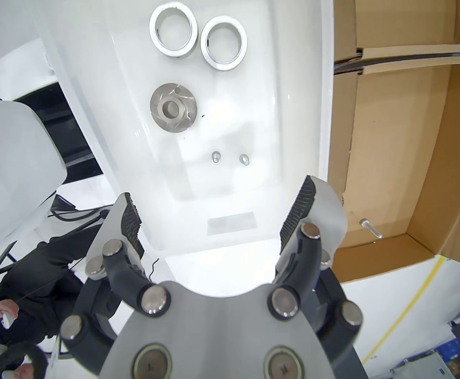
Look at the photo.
Prompt: the flanged hub located at (x=173, y=107) how wide
Give it in millimetres. Digits only.
Response: 53

Prompt: Which is more close to camera, the flanged hub located at (x=173, y=107) or the bolt located at (x=370, y=227)?
Response: flanged hub

